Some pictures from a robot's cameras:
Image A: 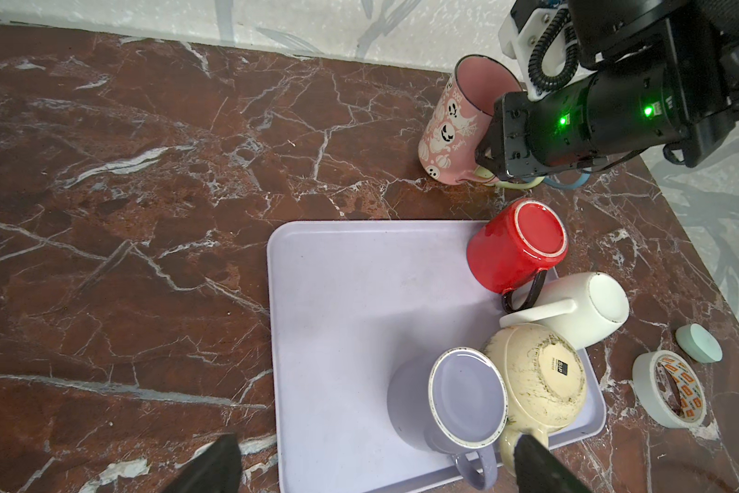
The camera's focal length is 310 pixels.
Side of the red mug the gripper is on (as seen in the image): left
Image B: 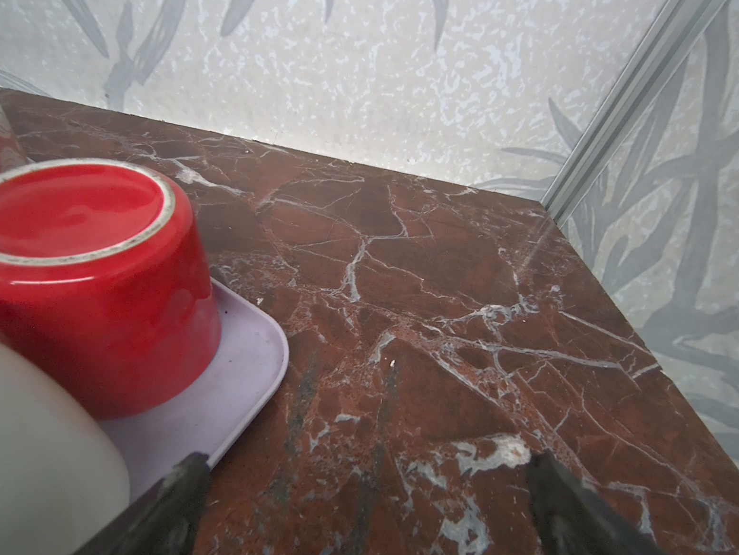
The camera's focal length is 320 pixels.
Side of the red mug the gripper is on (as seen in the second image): right
